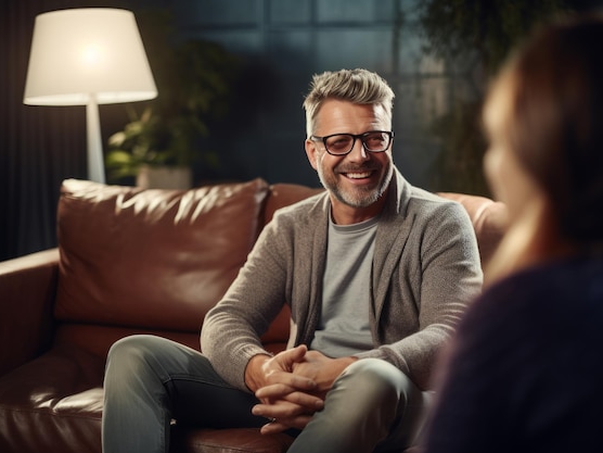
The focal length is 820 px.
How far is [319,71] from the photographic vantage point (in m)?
4.53

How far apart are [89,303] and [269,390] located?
0.95 m

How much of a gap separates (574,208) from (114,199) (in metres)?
1.93

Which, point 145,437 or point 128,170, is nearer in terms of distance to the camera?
point 145,437

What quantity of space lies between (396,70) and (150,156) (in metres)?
1.39

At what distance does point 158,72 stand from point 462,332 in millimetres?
3709

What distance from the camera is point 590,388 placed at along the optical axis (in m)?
0.60

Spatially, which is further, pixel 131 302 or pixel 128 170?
pixel 128 170

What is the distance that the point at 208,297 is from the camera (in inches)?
87.3

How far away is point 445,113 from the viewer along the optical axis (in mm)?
4235

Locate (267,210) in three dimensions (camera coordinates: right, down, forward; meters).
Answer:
(-0.10, -0.05, 2.30)

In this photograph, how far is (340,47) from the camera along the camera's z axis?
4.46 metres

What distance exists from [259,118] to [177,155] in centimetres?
64

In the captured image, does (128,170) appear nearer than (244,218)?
No

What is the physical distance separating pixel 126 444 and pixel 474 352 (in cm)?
110

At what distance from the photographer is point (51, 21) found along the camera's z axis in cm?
278

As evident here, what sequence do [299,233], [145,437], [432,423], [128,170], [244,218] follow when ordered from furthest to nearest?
[128,170] > [244,218] > [299,233] > [145,437] > [432,423]

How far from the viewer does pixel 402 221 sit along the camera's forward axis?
180 centimetres

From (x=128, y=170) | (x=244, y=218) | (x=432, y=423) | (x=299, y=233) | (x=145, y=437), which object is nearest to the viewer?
(x=432, y=423)

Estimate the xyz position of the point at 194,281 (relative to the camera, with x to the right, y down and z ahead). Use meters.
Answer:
(-0.29, 0.15, 2.23)

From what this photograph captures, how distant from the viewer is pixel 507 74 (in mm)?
689

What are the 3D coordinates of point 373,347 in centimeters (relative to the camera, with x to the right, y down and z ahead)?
(16, 26, 179)

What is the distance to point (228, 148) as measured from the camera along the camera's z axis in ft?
15.4
